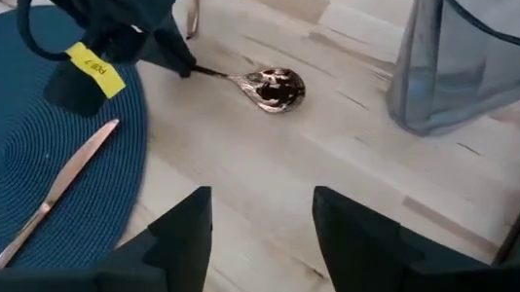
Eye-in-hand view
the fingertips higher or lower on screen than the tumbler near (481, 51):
lower
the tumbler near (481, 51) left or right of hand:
right
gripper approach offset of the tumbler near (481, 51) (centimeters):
4
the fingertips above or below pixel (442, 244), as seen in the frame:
above
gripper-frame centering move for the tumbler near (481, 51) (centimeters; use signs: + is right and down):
[9, -5]
